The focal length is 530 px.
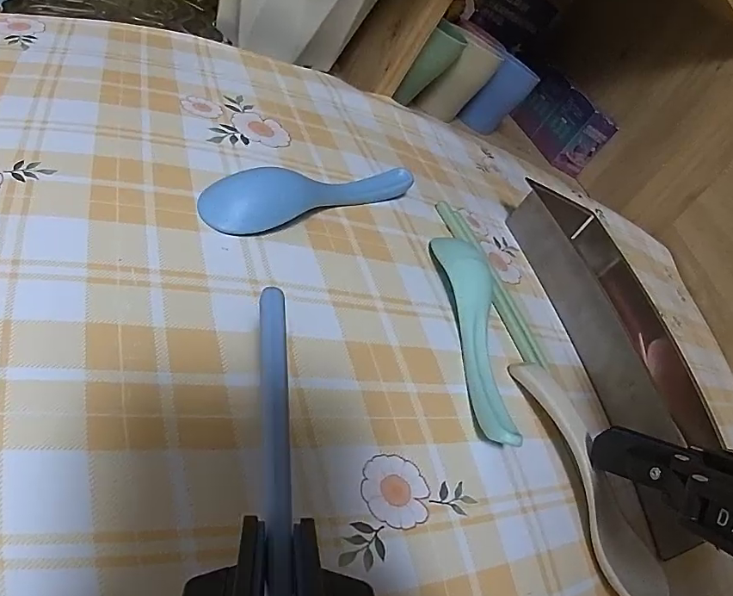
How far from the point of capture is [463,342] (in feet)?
0.861

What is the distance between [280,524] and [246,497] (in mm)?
41

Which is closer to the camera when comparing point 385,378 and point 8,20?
point 385,378

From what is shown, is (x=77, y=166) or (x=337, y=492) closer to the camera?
(x=337, y=492)

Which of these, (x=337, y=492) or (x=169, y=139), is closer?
(x=337, y=492)

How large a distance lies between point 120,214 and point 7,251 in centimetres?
5.3

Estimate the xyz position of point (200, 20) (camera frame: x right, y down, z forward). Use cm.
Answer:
(-15.4, -29.4, 47.5)

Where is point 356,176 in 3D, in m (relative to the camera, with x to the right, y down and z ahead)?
(-0.005, -0.076, 0.327)

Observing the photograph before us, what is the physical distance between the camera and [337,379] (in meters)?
0.206

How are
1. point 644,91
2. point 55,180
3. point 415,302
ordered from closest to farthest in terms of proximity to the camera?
point 55,180, point 415,302, point 644,91

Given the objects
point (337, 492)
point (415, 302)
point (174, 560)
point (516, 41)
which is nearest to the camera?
point (174, 560)

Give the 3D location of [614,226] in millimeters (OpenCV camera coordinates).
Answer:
(321, -102, 629)

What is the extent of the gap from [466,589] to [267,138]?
0.864 feet

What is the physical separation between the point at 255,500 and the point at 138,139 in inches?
7.56

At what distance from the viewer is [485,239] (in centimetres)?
36.7

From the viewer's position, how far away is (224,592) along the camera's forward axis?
8.1 cm

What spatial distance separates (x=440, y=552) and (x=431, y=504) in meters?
0.019

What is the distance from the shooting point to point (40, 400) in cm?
13.6

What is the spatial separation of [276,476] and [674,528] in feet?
0.821

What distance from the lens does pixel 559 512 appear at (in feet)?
0.740

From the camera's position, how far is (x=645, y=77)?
0.664 meters

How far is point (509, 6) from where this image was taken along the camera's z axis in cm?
70.6

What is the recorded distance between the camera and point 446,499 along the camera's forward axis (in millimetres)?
194
